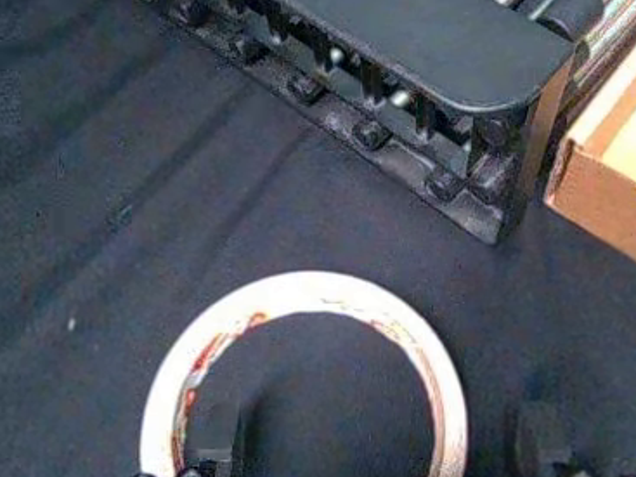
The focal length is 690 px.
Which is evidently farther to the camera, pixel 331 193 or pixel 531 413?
pixel 331 193

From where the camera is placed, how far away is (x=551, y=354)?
0.20 meters

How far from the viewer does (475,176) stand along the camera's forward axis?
20.3 cm

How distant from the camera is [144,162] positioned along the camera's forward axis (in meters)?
0.26

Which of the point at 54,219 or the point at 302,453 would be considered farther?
the point at 54,219

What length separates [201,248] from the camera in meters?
0.24

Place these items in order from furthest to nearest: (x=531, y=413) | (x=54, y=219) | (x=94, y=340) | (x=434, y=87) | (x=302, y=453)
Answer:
1. (x=54, y=219)
2. (x=94, y=340)
3. (x=302, y=453)
4. (x=531, y=413)
5. (x=434, y=87)

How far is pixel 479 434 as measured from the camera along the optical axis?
0.644 ft

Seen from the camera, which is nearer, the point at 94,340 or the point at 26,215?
the point at 94,340

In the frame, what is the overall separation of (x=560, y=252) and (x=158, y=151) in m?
0.15

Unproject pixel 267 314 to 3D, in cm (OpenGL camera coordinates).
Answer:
(-1.6, -2.4, -22.1)

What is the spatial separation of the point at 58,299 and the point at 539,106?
16.9cm

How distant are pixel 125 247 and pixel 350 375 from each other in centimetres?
9.2

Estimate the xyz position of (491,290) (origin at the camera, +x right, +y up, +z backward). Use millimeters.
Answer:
(55, -17, -216)

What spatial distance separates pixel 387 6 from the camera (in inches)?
6.24

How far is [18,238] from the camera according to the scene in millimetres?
251

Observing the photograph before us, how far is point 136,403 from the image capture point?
216 mm

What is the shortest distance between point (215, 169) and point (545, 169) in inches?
4.60

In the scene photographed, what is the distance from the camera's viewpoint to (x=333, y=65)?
0.24m

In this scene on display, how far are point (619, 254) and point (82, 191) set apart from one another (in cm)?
19.0

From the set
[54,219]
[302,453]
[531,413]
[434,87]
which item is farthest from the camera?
[54,219]

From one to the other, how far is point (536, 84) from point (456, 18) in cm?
2.5

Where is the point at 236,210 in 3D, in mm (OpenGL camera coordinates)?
(-28, 10, -243)
